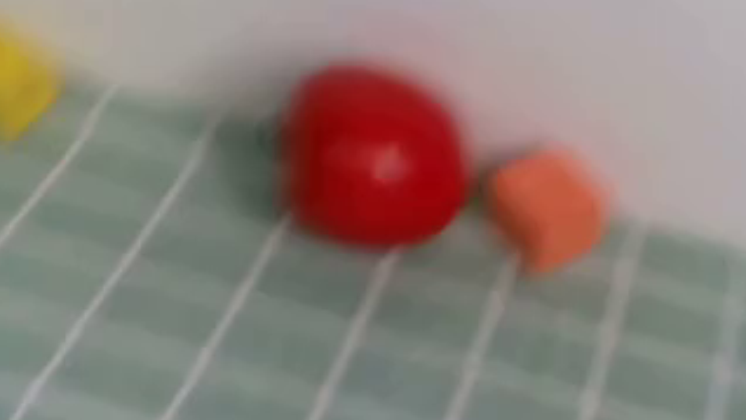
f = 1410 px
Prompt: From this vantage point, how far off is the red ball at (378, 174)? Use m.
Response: 0.550

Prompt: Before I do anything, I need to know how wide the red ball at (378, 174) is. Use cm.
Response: 7.0

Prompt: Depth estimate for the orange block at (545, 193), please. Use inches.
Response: 23.4

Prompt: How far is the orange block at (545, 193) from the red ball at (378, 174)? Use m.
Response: 0.080

